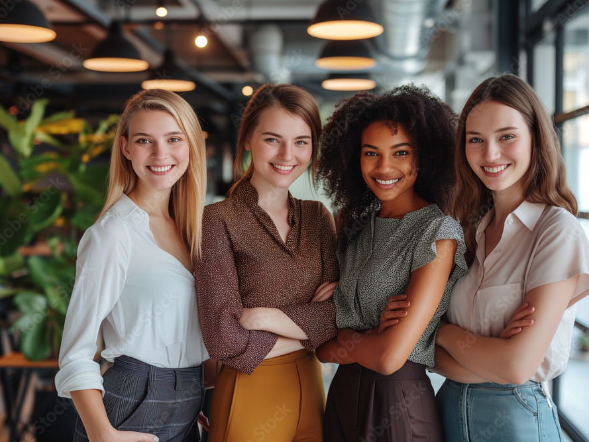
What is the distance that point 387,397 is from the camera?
1.53 m

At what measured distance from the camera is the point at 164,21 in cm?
541

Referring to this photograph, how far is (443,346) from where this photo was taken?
5.09 ft

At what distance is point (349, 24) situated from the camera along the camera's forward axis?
3.25m

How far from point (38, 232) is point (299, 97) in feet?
7.89

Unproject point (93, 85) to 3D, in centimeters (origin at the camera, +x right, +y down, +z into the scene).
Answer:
(-311, -209, 836)

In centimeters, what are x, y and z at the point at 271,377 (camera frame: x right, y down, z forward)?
(-7, 48, 164)

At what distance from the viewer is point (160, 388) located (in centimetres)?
156

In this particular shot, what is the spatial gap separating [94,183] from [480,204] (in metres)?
2.34

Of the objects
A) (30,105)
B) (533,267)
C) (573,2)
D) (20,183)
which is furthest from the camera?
(30,105)

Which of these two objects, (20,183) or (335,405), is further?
(20,183)

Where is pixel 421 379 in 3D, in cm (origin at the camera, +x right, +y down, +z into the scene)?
(38, 47, 157)

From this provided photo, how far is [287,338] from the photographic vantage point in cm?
167

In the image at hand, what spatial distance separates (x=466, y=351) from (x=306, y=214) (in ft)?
2.24

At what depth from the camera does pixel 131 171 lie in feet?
5.61

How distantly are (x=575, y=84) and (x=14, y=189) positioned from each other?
316 centimetres

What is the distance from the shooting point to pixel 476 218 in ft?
5.58

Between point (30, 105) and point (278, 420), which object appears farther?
point (30, 105)

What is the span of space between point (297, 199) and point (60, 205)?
1.87 m

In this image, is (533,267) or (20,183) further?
(20,183)

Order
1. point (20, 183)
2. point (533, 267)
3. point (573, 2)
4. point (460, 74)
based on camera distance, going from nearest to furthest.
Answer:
point (533, 267) → point (573, 2) → point (20, 183) → point (460, 74)

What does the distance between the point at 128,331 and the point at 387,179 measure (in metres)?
0.89

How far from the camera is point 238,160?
1.88 meters
